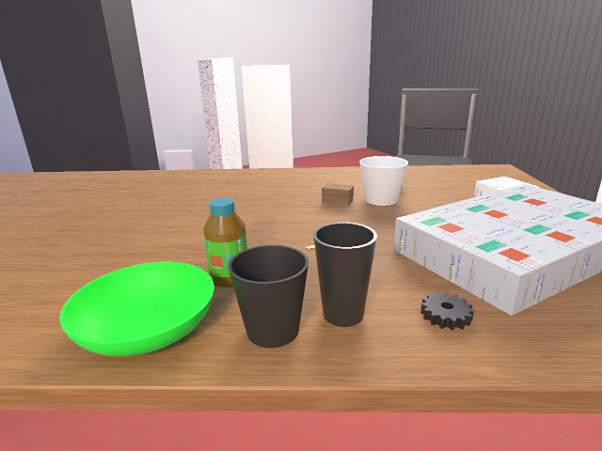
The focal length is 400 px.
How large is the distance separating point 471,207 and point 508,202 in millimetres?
65

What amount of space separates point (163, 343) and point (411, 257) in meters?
0.35

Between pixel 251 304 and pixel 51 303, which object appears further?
pixel 51 303

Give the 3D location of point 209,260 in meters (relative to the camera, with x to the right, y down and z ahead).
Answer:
(-0.116, 0.045, 0.504)

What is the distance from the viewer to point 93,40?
157.2 centimetres

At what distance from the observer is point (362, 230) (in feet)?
1.41

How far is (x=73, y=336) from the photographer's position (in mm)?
359

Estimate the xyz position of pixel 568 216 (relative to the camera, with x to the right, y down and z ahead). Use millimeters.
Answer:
(377, -13, 561)

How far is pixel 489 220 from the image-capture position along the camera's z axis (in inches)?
21.89

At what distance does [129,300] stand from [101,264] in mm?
141

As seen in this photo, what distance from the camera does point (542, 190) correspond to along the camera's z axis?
66.8cm

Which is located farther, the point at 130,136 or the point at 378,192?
the point at 130,136

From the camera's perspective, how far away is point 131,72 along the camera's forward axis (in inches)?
69.38

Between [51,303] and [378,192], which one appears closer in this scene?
[51,303]

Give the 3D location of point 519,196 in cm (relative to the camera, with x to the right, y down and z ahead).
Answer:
(35.2, -4.6, 64.1)

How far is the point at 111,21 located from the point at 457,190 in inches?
59.87

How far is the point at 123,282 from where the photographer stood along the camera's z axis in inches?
18.62

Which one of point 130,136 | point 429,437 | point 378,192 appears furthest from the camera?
point 130,136

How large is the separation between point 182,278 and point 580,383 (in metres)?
0.42

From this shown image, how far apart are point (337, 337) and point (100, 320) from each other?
0.26 m

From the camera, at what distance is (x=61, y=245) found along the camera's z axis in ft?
2.09

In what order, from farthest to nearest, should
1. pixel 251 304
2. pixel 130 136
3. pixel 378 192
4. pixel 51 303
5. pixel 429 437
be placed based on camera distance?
1. pixel 130 136
2. pixel 429 437
3. pixel 378 192
4. pixel 51 303
5. pixel 251 304

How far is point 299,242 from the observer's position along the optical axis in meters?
0.62
